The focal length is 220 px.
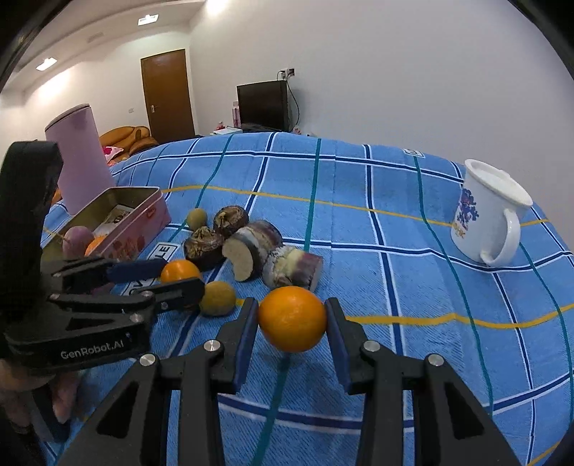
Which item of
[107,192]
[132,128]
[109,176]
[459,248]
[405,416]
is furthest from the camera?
[132,128]

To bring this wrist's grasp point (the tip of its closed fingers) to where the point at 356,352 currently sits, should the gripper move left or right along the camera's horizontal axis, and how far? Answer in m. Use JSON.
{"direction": "right", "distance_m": 0.023}

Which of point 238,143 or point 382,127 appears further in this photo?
point 382,127

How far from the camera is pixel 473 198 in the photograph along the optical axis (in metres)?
0.17

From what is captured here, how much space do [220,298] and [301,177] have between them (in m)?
0.21

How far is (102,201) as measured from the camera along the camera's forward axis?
0.26 metres

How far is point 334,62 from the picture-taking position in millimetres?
1042

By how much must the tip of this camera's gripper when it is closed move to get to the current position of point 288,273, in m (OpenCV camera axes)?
(-0.002, -0.018, 0.024)

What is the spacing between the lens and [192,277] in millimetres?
145

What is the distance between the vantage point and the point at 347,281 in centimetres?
17.8

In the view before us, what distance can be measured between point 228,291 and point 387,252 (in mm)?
149

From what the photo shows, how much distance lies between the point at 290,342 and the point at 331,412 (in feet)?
0.19

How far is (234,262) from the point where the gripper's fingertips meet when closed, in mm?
75

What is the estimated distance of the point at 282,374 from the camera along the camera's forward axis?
0.408 feet

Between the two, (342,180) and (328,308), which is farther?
(342,180)

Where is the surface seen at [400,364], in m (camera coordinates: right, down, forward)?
(0.040, 0.043, 0.065)

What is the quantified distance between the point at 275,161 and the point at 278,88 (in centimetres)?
153.1

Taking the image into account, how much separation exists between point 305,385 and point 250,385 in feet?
0.11

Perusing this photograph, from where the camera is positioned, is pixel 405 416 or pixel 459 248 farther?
pixel 459 248

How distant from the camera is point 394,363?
62 mm

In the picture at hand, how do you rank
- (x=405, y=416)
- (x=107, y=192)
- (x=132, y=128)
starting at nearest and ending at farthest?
(x=405, y=416) → (x=107, y=192) → (x=132, y=128)

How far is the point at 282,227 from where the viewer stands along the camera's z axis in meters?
0.24

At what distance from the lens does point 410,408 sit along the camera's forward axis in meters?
0.10

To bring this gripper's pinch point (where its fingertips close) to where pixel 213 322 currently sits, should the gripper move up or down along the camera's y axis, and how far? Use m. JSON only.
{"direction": "down", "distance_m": 0.020}

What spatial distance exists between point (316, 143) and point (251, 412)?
33.5 centimetres

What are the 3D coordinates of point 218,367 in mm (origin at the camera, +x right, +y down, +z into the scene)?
(-25, 42, 66)

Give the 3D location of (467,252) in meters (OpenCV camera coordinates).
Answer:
(0.207, 0.006, 0.196)
